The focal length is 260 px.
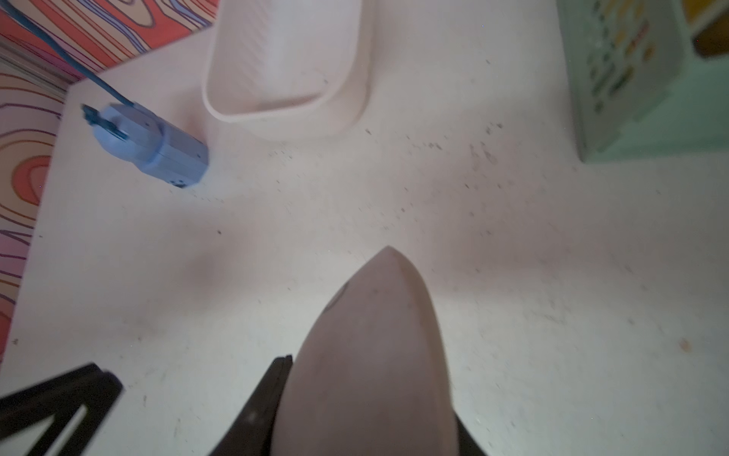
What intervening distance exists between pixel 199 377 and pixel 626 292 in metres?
0.38

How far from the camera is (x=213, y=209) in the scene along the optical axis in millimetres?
307

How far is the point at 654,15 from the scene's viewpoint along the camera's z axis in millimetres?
123

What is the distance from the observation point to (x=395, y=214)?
23.6 centimetres

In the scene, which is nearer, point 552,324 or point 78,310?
point 552,324

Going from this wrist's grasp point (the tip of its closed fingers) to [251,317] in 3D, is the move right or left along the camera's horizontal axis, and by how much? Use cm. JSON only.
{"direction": "left", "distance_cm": 10.4}

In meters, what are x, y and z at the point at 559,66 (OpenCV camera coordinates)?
(0.172, -0.126, 0.213)

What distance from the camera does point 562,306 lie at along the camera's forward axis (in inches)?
7.22

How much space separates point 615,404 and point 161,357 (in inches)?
15.96

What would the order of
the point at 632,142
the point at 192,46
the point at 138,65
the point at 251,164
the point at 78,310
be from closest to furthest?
the point at 632,142 → the point at 251,164 → the point at 78,310 → the point at 192,46 → the point at 138,65

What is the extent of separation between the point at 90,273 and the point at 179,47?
1.109 feet

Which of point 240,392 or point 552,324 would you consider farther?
point 240,392

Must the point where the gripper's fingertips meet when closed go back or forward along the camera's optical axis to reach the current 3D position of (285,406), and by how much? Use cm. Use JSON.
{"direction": "back", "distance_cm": 2.2}

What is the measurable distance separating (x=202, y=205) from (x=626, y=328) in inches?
15.94

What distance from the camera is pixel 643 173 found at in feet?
0.60

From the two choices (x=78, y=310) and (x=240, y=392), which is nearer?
(x=240, y=392)

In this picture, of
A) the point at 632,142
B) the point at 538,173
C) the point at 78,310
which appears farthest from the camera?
the point at 78,310

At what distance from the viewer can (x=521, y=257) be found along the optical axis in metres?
0.20

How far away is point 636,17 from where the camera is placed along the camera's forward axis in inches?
5.25

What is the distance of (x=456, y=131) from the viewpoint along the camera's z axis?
232 mm

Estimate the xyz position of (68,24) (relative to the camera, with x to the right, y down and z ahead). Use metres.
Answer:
(-0.458, -0.306, 0.409)

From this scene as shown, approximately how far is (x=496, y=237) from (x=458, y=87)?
13.6cm

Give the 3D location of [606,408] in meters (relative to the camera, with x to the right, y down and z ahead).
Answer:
(0.165, 0.110, 0.166)

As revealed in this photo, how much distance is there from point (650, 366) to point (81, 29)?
0.79 m

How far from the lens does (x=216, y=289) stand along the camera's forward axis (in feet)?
0.92

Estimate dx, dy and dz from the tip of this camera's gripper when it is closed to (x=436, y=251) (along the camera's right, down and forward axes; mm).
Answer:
(71, -32, 123)

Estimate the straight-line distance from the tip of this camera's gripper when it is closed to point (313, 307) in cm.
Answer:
15.4
